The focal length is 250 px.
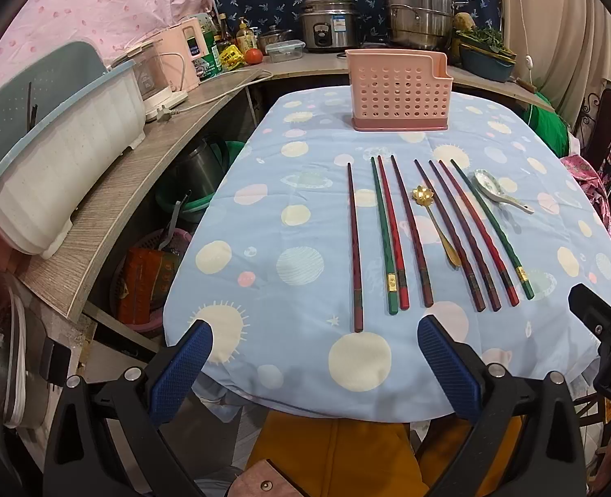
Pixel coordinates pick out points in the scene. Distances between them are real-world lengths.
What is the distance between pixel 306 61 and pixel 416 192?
0.748m

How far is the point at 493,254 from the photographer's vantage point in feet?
0.718

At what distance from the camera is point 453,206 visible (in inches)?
10.69

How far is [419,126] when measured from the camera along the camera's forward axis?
0.387 m

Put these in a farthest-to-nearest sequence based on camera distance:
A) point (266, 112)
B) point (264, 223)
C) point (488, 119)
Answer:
point (266, 112)
point (488, 119)
point (264, 223)

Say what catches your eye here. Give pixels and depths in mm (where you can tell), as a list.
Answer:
- blue dotted tablecloth (296, 225): 292 mm
- white dish rack (63, 155)
- wooden counter (120, 184): 314 mm
- pink perforated utensil holder (398, 90): 336 mm
- gold flower spoon (432, 221): 264 mm
- white ceramic spoon (498, 190): 271 mm

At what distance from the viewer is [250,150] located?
42.0 centimetres

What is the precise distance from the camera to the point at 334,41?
73.4 centimetres

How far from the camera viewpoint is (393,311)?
0.207m

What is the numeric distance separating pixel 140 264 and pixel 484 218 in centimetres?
56.4

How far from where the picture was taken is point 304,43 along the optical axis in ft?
2.369

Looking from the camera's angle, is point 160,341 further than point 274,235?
Yes

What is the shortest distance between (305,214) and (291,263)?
2.75 inches

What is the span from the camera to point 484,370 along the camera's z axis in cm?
6.1

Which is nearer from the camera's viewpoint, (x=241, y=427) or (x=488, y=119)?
(x=488, y=119)

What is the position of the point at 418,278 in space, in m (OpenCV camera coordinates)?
(0.110, 0.030, 0.226)

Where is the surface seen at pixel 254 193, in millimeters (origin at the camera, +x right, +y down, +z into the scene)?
(-72, -77, 340)

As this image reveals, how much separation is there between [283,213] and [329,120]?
263 millimetres
